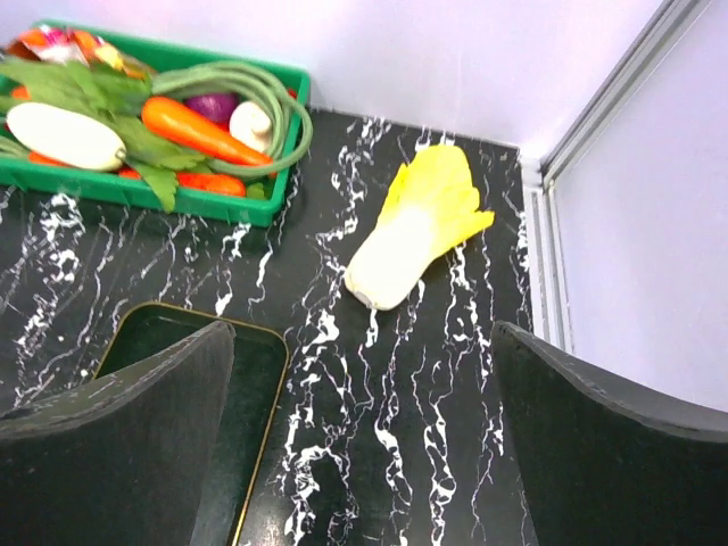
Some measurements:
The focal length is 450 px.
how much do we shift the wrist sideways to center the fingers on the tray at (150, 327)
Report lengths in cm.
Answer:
Left by 23.9cm.
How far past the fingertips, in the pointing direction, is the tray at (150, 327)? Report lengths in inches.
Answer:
7.7in.
